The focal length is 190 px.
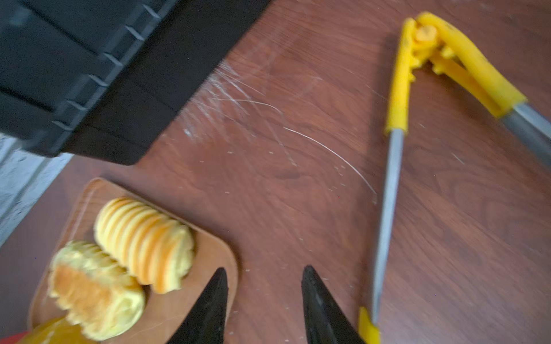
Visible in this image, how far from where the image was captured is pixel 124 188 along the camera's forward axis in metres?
0.291

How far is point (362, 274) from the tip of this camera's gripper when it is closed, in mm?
108

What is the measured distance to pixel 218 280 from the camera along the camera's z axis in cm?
8.3

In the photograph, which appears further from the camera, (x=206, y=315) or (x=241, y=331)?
(x=241, y=331)

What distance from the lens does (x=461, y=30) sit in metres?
0.184

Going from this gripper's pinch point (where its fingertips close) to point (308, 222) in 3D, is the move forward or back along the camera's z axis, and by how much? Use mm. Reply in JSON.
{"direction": "forward", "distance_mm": 92}

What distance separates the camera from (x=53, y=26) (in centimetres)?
15.8

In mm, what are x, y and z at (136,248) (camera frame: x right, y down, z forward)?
(-134, 77, 200)

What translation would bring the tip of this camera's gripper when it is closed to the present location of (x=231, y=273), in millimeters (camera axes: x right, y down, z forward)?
(-38, 51, 106)

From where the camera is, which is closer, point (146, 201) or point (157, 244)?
point (157, 244)

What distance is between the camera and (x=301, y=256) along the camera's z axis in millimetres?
182

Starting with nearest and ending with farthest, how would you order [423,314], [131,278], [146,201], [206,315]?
[206,315] < [423,314] < [131,278] < [146,201]

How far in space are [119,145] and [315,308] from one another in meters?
0.294

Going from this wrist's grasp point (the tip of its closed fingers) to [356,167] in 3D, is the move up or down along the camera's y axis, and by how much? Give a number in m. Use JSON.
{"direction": "up", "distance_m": 0.052}

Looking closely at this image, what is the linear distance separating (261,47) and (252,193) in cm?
18.7

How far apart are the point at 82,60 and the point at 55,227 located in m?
0.310

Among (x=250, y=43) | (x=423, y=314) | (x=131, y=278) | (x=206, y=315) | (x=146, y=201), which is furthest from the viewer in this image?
(x=250, y=43)

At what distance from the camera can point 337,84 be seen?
214mm

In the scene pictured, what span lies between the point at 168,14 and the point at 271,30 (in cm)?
13.2

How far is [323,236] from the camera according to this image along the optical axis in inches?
7.06

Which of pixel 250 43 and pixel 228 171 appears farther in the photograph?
pixel 250 43

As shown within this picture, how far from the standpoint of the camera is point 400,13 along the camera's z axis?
8.25 inches

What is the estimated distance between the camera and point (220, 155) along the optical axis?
0.245m

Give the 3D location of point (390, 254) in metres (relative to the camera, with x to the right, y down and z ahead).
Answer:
(0.102, 0.066, 0.159)

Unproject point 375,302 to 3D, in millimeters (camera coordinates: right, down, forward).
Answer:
(84, 97, 150)

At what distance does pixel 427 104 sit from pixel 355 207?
4.32 inches

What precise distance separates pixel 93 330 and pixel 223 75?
309 millimetres
